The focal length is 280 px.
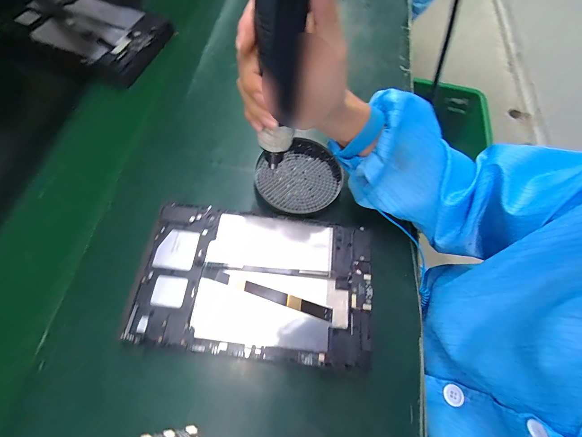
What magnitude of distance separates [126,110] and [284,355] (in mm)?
405

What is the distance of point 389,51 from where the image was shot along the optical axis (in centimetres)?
47.8

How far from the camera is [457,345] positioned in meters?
0.291

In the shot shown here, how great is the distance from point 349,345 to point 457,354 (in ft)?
0.373

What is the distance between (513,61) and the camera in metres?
1.207

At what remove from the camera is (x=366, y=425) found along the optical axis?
283 millimetres

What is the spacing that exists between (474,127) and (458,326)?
0.566 m

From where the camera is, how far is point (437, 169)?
0.947 feet

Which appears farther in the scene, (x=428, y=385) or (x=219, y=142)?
(x=219, y=142)

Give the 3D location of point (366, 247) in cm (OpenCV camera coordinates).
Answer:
(8.6, 3.4, 32.1)

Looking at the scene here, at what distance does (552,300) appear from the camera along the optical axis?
0.722 feet

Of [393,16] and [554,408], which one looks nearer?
[554,408]

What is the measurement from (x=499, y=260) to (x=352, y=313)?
142 mm

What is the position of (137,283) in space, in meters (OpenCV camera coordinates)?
(-0.158, 0.066, 0.285)

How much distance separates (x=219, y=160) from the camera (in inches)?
15.23

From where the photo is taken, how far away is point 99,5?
469 mm

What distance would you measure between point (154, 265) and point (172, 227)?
0.044 m

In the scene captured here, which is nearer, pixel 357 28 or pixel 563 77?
pixel 357 28

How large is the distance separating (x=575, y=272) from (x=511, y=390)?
0.341ft

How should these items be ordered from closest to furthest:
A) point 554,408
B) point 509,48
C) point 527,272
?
1. point 554,408
2. point 527,272
3. point 509,48

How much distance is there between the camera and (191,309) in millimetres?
280

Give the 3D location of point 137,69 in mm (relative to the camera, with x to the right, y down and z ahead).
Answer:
(-233, -226, 418)

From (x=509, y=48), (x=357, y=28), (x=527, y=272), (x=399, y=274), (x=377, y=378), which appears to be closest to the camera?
(x=527, y=272)
